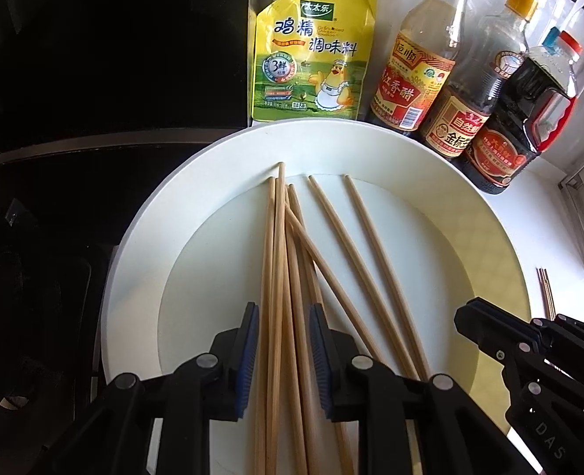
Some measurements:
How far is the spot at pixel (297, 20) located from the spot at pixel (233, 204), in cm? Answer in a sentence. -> The Euclidean distance from the spot at pixel (297, 20) to the spot at pixel (233, 204) measures 20.0 centimetres.
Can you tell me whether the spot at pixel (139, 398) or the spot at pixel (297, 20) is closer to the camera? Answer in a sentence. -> Depth-wise, of the spot at pixel (139, 398) and the spot at pixel (297, 20), the nearer is the spot at pixel (139, 398).
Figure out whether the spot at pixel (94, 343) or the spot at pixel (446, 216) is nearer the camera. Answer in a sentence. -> In the comparison between the spot at pixel (446, 216) and the spot at pixel (94, 343), the closer to the camera is the spot at pixel (94, 343).
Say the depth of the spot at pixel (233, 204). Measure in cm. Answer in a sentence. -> The distance between the lens and the spot at pixel (233, 204) is 21.0 centimetres.
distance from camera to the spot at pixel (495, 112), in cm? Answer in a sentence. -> The depth of the spot at pixel (495, 112) is 22.7 centimetres.
